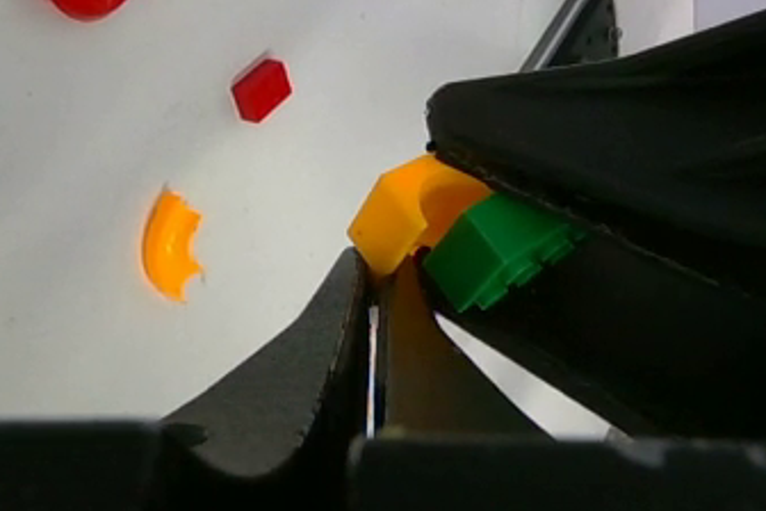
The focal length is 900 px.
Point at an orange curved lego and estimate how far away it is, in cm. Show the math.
Location: (420, 199)
Edge pixels: (360, 254), (453, 169)
Apparent size = sqrt((453 - 360)**2 + (254 - 169)**2) = 126 px
True size ~ 1.8 cm
Depth = focal length * true size / apparent size = 900 * 1.8 / 126 = 12.9 cm
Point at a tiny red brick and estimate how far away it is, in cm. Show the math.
Location: (263, 85)
Edge pixels: (237, 111), (284, 68)
Apparent size = sqrt((284 - 237)**2 + (111 - 68)**2) = 64 px
True size ~ 2.6 cm
Depth = focal length * true size / apparent size = 900 * 2.6 / 64 = 36.6 cm
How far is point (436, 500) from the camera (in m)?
0.032
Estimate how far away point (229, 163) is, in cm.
36.7
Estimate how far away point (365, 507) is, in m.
0.033
